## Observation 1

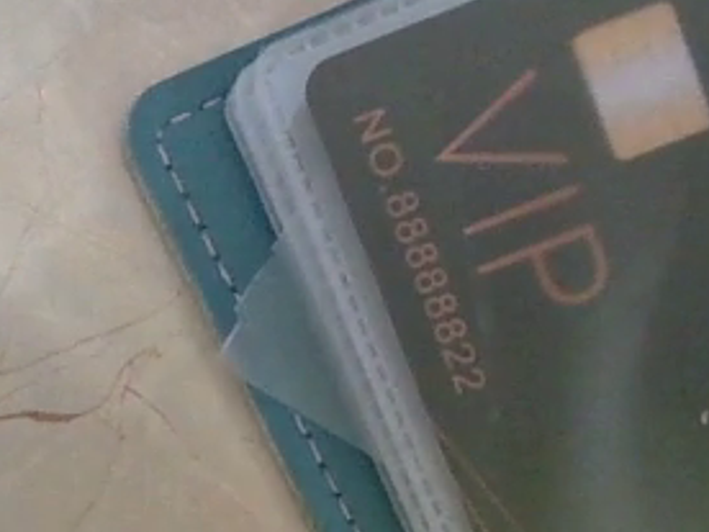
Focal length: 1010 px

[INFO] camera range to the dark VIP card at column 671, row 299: 8.4 centimeters
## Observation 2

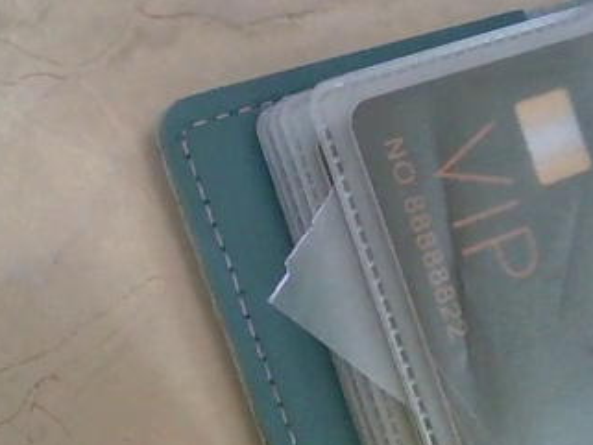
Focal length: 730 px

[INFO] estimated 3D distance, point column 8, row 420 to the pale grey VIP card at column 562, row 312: 6.8 centimeters
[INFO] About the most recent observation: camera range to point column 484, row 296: 8.6 centimeters
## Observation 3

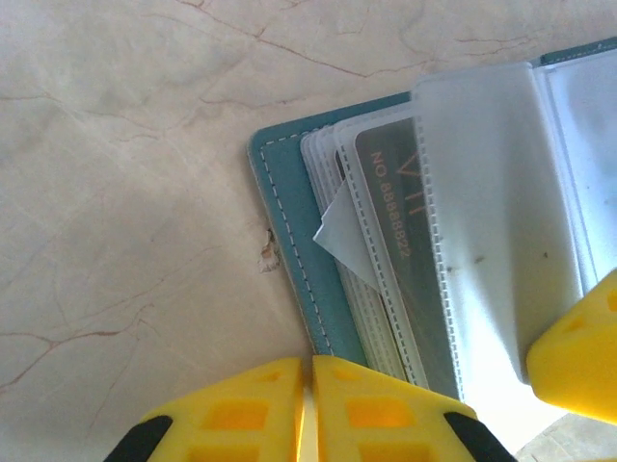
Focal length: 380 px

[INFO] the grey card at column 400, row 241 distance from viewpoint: 8.4 centimeters
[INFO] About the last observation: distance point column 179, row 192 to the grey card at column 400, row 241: 5.1 centimeters
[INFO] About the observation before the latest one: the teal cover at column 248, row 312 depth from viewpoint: 9.1 centimeters
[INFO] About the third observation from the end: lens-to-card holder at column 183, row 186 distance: 9.0 centimeters
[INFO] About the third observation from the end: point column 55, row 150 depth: 8.9 centimeters
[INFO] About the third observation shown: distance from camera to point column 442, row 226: 8.6 centimeters
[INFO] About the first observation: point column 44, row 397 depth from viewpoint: 8.6 centimeters
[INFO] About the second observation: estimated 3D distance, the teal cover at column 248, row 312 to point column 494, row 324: 3.0 centimeters
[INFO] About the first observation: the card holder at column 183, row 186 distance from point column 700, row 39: 4.6 centimeters
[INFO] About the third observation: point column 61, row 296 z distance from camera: 7.6 centimeters
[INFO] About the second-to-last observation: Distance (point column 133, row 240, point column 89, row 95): 1.9 centimeters
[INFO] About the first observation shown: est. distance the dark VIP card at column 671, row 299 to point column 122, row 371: 4.8 centimeters
